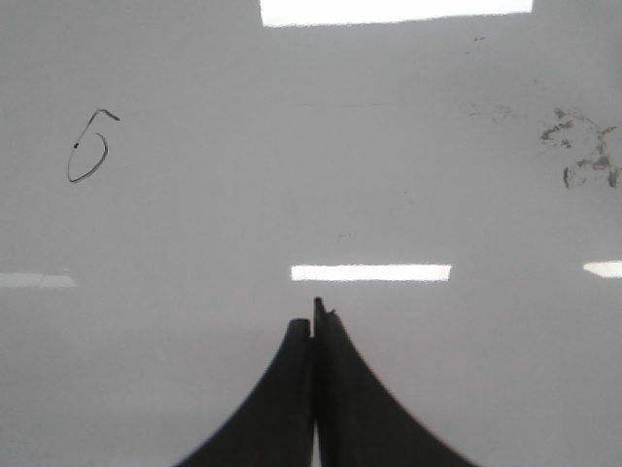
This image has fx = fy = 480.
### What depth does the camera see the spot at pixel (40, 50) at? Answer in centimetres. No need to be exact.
37 cm

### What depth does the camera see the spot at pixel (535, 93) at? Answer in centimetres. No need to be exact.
35 cm

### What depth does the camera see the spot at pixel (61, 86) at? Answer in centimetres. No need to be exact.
37 cm

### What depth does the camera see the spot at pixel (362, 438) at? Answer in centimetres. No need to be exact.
7 cm

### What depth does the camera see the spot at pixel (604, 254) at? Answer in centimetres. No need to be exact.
33 cm

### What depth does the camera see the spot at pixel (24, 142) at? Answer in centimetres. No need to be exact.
36 cm

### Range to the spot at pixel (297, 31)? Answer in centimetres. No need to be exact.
37 cm

